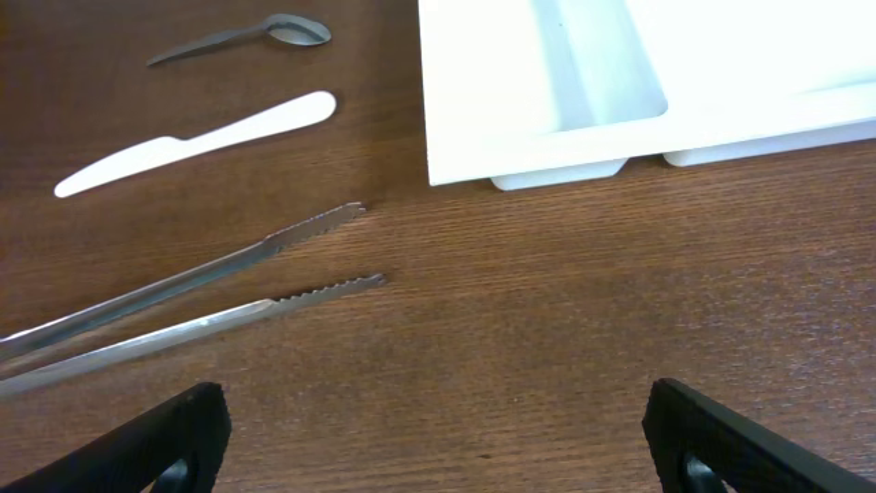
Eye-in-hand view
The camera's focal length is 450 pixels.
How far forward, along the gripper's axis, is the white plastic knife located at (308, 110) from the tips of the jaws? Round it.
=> Approximately 19 cm
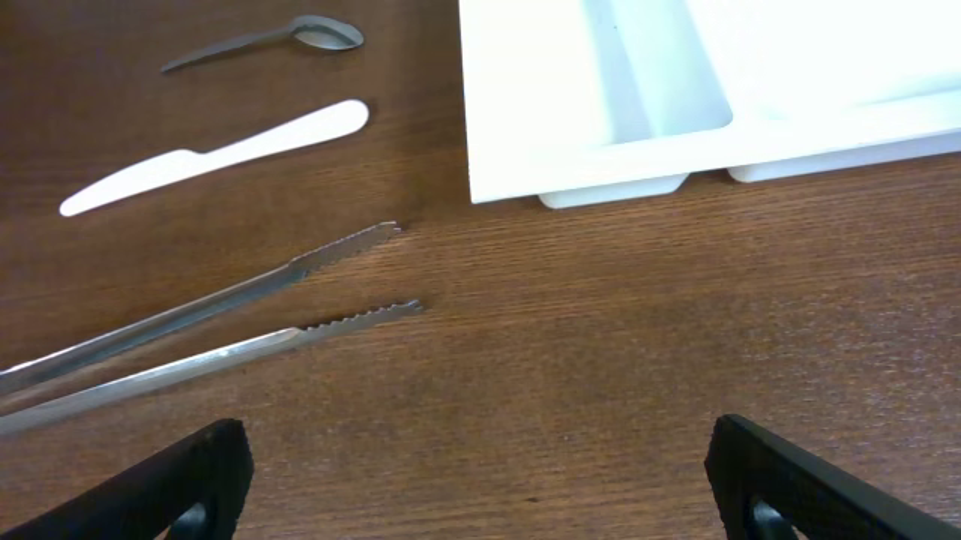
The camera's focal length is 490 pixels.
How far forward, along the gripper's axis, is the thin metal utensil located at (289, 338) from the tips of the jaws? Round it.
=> Approximately 10 cm
